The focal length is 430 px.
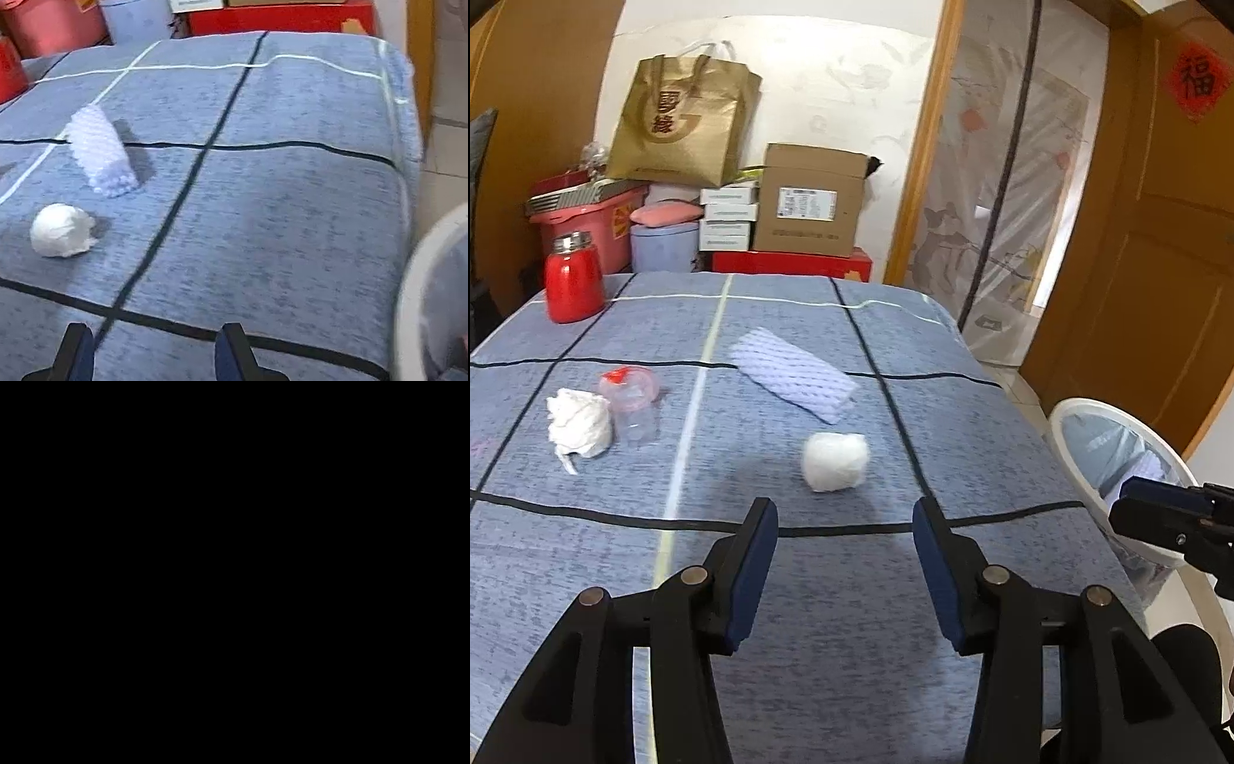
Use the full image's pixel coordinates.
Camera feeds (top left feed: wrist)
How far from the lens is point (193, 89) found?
426mm

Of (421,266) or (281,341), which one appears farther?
(421,266)

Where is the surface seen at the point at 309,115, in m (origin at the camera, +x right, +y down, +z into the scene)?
(0.064, -0.062, 0.347)

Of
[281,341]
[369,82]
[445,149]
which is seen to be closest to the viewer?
[281,341]

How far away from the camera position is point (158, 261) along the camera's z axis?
244 millimetres

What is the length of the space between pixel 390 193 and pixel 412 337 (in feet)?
0.371

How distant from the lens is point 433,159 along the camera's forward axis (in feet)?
3.794

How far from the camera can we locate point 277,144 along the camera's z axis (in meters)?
0.319

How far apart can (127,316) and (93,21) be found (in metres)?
0.909

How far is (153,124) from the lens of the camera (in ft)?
1.244

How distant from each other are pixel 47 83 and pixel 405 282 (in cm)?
50.6

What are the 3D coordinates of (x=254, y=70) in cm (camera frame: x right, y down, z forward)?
(2.5, -12.7, 44.3)

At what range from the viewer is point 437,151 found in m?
1.183

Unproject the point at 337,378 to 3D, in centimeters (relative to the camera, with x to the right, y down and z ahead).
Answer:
(4.8, 7.9, 17.1)

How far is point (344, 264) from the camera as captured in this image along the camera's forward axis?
22.4 centimetres

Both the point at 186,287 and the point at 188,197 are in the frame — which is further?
the point at 188,197

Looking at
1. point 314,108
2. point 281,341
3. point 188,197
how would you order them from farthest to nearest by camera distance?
point 314,108
point 188,197
point 281,341

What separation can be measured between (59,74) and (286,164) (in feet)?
1.309

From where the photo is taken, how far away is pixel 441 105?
126.4 centimetres

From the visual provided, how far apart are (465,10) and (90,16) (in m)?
1.037

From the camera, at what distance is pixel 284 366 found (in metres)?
0.177

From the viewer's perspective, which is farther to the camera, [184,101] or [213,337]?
[184,101]
